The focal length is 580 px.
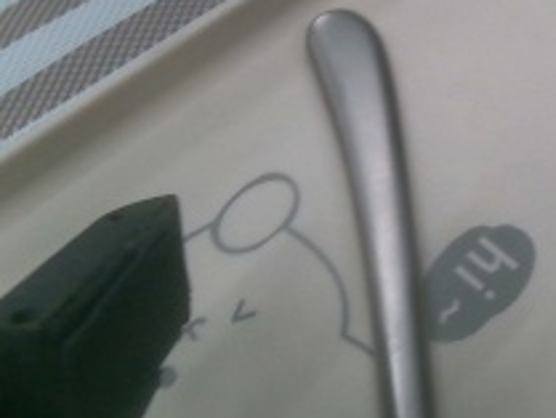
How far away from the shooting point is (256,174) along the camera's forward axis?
0.446 feet

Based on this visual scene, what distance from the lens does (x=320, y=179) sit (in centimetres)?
13.4

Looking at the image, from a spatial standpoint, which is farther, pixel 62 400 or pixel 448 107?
pixel 448 107

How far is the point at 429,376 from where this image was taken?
0.119 m

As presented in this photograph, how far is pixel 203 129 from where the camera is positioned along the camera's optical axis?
14.1 cm

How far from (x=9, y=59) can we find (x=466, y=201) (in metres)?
0.119

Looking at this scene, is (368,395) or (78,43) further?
(78,43)

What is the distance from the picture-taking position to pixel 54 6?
0.160 meters

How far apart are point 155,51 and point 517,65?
8.8cm

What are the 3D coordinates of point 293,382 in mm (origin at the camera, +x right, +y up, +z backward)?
(4, -36, -122)

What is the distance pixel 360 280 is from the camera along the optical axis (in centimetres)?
12.6

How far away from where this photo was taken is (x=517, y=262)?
0.123m

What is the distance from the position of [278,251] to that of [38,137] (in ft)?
0.189

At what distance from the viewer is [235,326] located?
0.416 feet

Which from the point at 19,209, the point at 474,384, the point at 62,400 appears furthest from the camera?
the point at 19,209

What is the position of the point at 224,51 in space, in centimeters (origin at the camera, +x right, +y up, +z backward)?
(-1.2, 3.8, -14.3)

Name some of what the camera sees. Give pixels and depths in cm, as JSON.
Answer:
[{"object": "metal utensil handle", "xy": [376, 201], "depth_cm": 13.1}]
